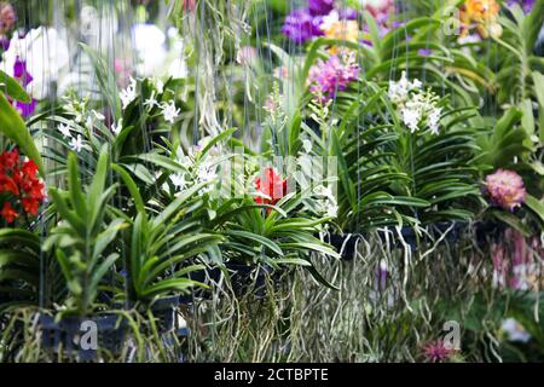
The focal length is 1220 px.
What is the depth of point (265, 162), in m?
1.62
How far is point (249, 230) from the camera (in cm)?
154.0
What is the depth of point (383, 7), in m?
2.11
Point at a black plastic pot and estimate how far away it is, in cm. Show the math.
Position in the image: (77, 329)
Edges: (42, 334), (125, 334)
Apparent size = 125 - 42 = 83 px
True size ~ 9.0 cm
Distance from the camera = focal length * true size / apparent size = 1220 * 9.0 / 83 = 132.3 cm
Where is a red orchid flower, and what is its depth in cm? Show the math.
Position in the image: (270, 186)
Edges: (268, 211), (273, 168)
Apparent size = sqrt((273 - 268)**2 + (211 - 168)**2) = 43 px
True size ~ 5.5 cm
Distance from the camera = focal length * true size / apparent size = 1220 * 5.5 / 43 = 156.0 cm
